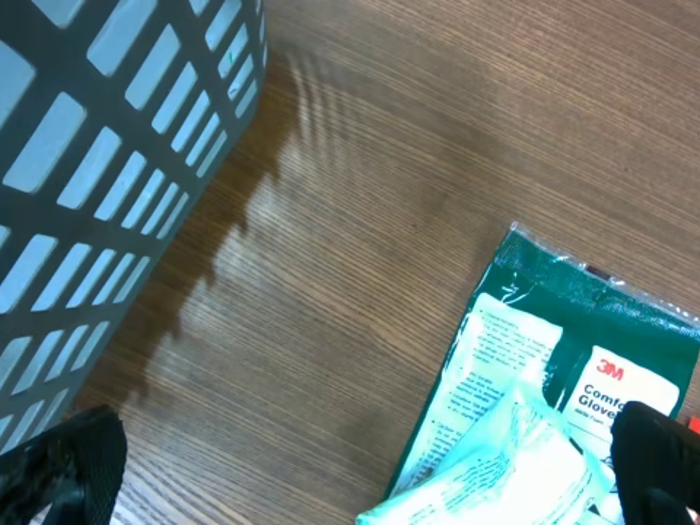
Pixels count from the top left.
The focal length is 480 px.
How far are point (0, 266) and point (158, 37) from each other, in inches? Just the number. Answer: 3.0
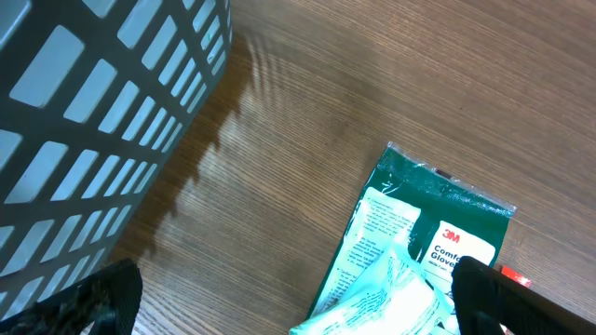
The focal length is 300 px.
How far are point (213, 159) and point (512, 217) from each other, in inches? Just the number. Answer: 11.4
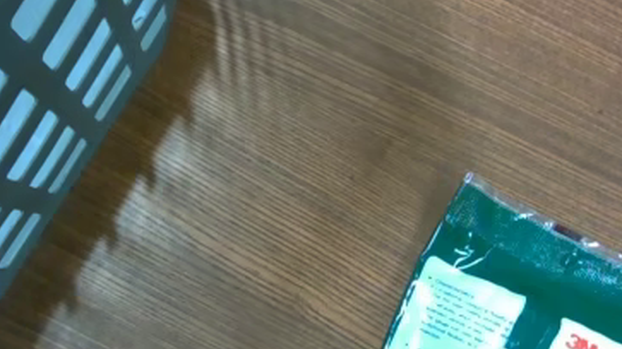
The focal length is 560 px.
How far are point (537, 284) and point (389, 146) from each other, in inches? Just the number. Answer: 4.0
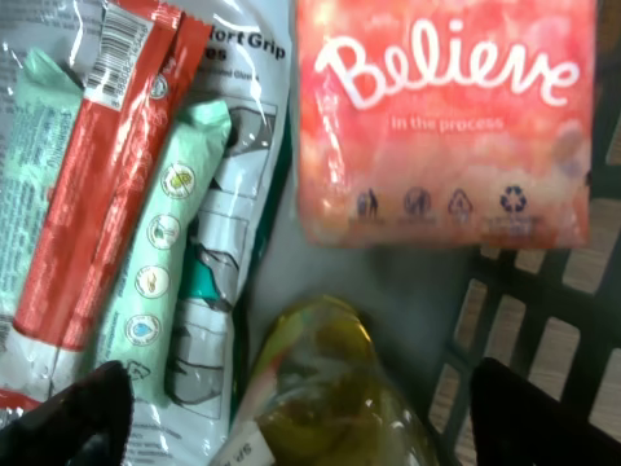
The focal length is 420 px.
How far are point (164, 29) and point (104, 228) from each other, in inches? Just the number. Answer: 2.7
